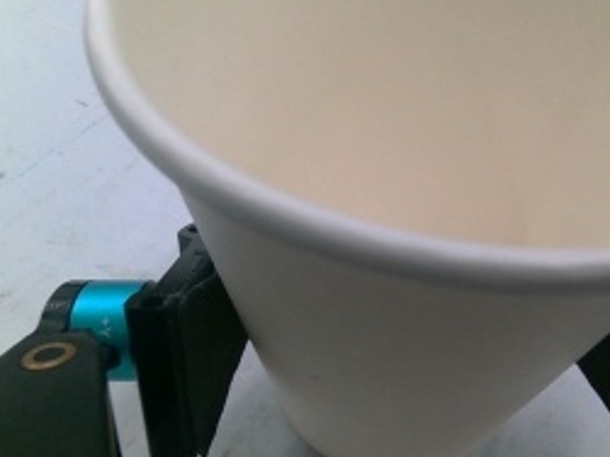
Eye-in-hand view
Could you tell me how far apart the cup located at <448, 198> and the surface at <419, 147> really are?
Answer: 0.4 inches
Estimate depth: the cup located at <448, 198>.
Answer: 3.7 inches
What's the z-distance of the surface at <215, 419> from the camera?
Answer: 3.4 inches
Need depth of the surface at <44, 377> from the camera.
Answer: 2.5 inches
